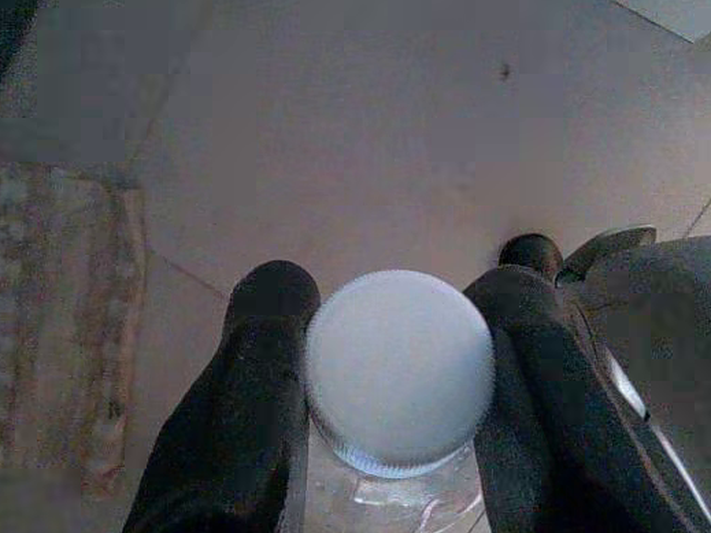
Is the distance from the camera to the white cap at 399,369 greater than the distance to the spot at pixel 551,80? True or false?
false

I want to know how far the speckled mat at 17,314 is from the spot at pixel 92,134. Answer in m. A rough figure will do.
Best guess: 0.23 metres.

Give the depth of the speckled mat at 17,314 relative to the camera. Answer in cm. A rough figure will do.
Maybe 65 centimetres.

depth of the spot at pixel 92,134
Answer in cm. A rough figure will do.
Looks like 64 centimetres.

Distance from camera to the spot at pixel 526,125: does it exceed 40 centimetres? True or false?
true

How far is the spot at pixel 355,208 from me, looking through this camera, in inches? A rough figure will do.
24 inches or so.

